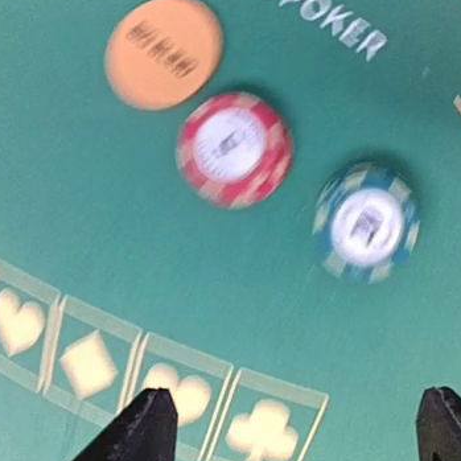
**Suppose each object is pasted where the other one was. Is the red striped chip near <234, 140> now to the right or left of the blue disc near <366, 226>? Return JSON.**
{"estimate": "right"}

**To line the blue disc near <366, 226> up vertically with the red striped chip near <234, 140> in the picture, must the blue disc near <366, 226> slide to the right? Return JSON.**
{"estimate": "no"}

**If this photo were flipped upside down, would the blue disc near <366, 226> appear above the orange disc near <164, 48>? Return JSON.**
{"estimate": "yes"}

